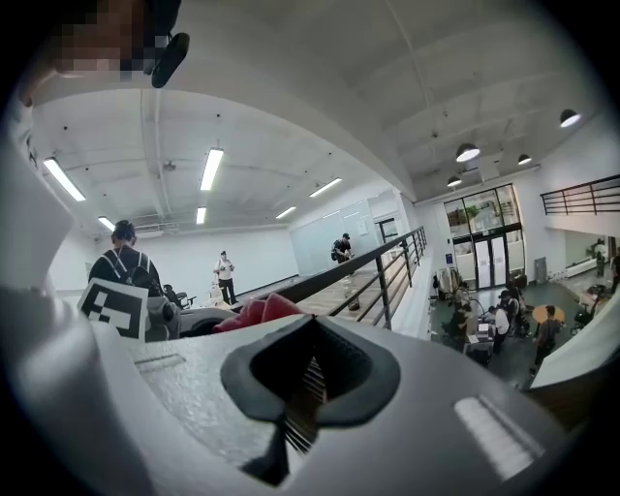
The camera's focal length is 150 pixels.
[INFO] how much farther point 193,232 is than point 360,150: 2.8 metres
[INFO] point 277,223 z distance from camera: 6.6 metres
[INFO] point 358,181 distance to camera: 4.6 metres
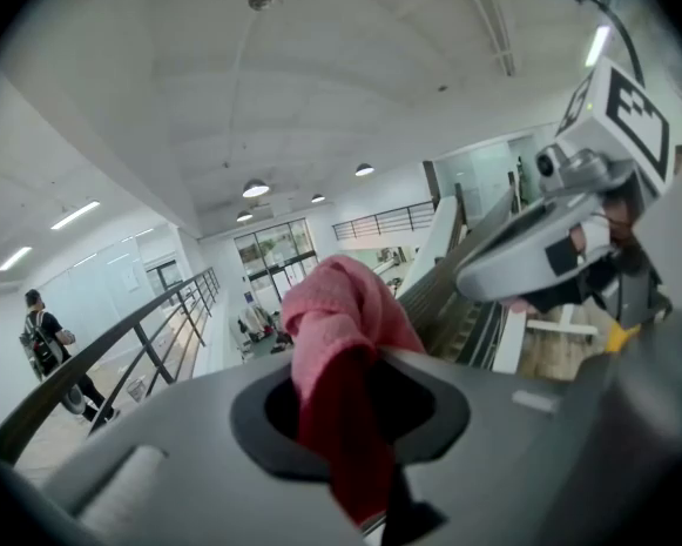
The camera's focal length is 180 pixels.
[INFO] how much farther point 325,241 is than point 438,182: 3.6 metres
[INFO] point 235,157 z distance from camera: 3.4 metres
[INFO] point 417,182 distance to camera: 4.8 metres
